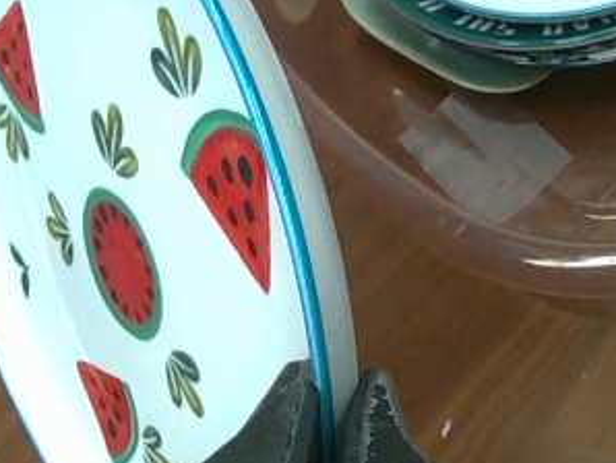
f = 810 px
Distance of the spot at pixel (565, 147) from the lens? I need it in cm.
About 38.5 cm
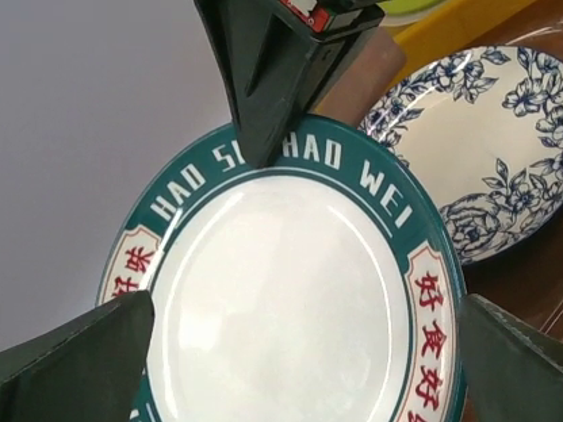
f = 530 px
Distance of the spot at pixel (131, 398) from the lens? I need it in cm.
About 13.7 cm
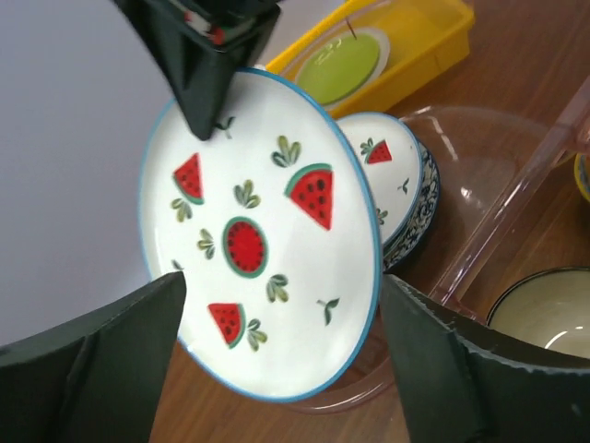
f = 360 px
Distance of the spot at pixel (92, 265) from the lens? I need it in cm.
About 64.5 cm
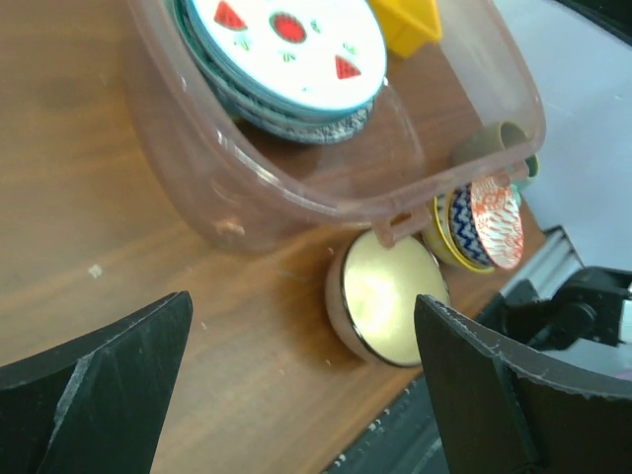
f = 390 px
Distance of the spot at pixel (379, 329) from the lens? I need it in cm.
About 37.9 cm
